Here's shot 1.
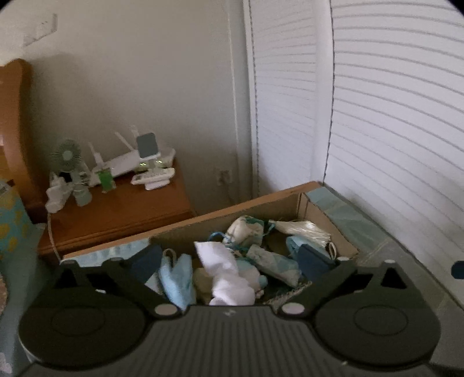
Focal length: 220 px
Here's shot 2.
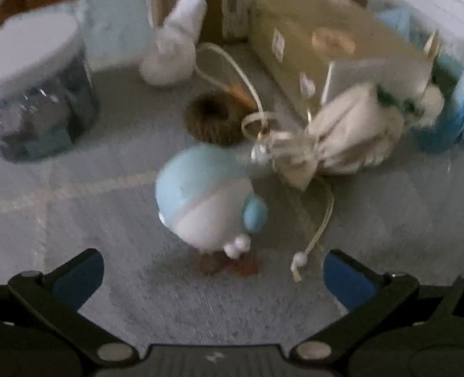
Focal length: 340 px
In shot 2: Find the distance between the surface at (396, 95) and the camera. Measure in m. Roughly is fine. 0.21
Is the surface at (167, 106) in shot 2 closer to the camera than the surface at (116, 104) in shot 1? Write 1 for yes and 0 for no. 1
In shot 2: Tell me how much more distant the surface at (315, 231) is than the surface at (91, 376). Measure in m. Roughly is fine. 0.13
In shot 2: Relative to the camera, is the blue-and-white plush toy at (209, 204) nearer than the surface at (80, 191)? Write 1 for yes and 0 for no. 1
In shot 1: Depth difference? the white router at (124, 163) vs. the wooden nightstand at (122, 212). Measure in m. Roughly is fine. 0.17
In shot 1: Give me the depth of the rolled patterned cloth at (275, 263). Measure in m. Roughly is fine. 0.25
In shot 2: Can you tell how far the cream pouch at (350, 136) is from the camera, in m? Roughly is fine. 0.16
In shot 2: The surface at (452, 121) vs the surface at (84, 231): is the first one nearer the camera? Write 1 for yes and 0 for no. 0
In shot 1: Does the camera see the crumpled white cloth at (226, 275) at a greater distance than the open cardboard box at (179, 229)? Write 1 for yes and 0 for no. 0
